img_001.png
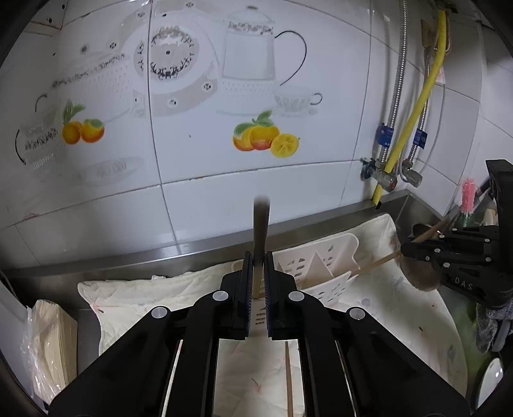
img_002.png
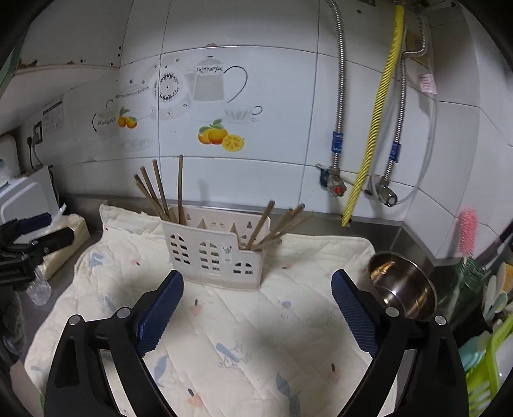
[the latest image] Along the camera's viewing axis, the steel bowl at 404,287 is 343 millimetres out.
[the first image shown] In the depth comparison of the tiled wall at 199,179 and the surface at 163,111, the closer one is the surface at 163,111.
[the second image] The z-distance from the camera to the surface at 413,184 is 394 millimetres.
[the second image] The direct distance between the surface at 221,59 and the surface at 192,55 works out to 65 millimetres.
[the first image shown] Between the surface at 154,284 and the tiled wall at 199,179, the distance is 177 millimetres.
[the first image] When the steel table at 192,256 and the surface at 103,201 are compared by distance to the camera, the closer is the surface at 103,201.
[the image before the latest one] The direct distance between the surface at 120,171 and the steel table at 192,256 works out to 166 millimetres.
